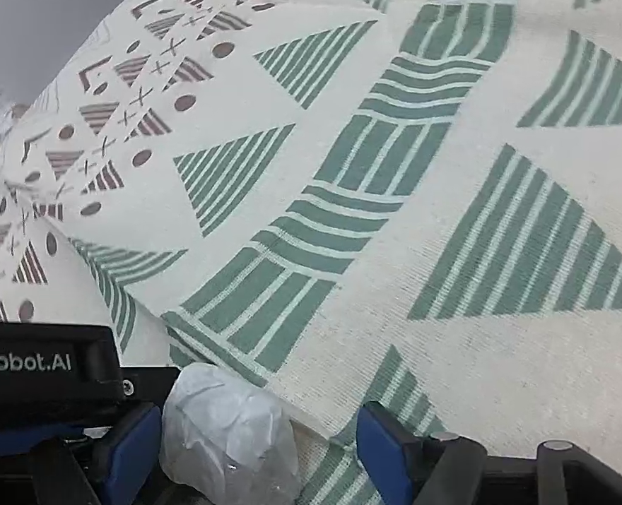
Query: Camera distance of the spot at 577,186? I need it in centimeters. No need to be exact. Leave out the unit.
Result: 16
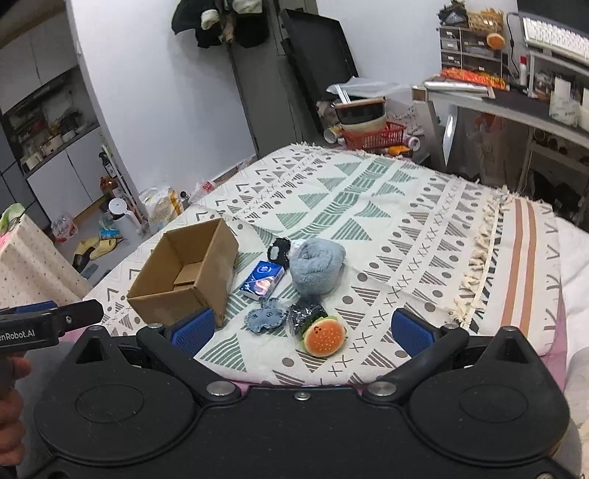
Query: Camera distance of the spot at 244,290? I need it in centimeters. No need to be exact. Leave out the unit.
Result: 46
